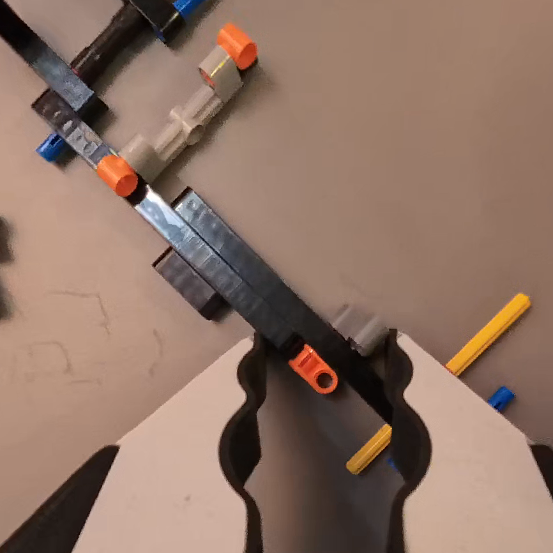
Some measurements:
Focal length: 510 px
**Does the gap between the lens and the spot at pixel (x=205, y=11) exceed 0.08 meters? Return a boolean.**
true

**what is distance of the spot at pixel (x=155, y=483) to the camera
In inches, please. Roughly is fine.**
3

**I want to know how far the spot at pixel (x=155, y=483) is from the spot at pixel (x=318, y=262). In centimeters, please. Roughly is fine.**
9

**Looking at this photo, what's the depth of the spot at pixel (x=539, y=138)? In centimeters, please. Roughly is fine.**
16

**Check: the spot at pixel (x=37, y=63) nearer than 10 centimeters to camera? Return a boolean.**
false

